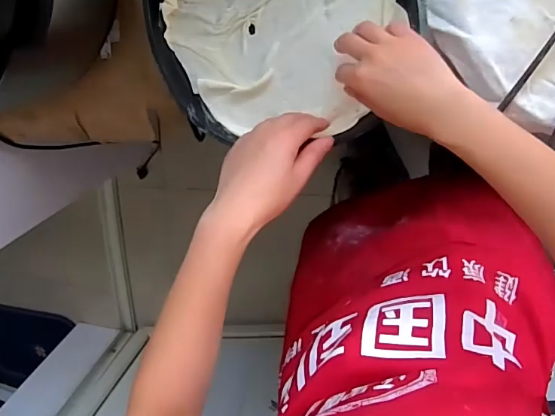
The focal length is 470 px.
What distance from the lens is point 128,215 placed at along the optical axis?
4.916ft

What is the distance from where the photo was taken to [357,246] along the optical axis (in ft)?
2.074

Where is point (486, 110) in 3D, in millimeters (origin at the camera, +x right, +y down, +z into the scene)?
(164, -76, 332)

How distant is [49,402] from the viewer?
1194 millimetres

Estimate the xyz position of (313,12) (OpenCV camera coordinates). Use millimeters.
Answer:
(40, -205, 456)

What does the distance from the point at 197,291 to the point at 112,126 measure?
33.4cm

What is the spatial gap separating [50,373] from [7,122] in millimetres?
1045

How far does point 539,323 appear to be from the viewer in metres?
0.437

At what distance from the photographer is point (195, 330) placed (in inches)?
14.62

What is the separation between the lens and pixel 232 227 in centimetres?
38.1

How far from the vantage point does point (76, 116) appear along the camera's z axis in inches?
23.35

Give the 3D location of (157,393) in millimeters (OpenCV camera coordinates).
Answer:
(-98, 154, 354)

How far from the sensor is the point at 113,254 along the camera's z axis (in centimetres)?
154.0

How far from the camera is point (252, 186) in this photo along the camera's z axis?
385 mm
